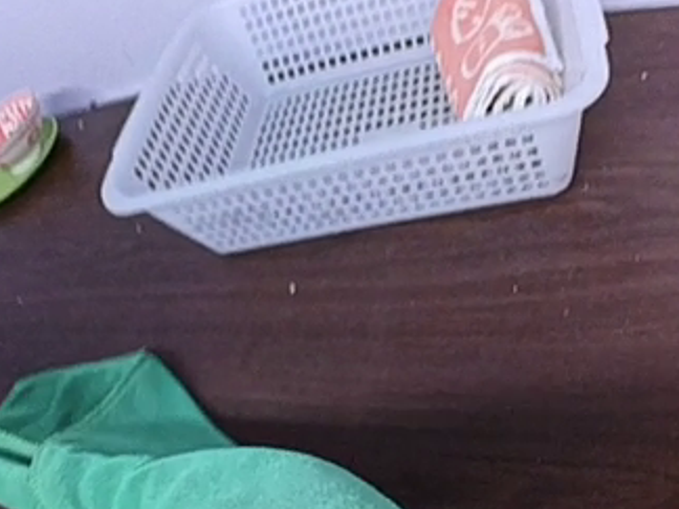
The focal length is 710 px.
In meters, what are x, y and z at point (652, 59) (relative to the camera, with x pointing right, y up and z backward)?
(0.244, 0.156, -0.508)

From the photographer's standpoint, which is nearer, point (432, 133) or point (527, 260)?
point (432, 133)

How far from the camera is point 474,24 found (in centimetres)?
52.2

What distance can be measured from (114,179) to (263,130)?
179 mm

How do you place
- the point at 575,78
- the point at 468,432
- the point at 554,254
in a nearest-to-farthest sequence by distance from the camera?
the point at 468,432 → the point at 575,78 → the point at 554,254

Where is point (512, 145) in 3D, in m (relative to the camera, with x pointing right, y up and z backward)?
(0.100, 0.064, -0.400)

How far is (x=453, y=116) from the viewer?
54.0 cm

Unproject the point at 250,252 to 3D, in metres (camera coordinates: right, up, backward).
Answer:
(-0.068, 0.002, -0.544)

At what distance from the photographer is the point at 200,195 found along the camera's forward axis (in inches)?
17.32

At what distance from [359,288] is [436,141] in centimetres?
13.2

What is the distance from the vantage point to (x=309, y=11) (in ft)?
1.993

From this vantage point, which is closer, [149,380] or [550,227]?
[550,227]

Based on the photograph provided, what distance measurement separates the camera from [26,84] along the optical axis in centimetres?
87.9

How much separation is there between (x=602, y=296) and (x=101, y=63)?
666 mm

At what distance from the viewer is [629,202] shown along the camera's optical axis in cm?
43.1

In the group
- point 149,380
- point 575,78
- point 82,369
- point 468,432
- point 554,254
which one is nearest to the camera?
point 468,432

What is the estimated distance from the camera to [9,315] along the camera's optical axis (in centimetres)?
63.3

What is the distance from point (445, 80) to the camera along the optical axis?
530 mm

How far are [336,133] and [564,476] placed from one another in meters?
0.348

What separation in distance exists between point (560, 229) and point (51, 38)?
665 mm

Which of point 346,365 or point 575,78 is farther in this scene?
point 346,365

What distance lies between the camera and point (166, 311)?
0.542 meters
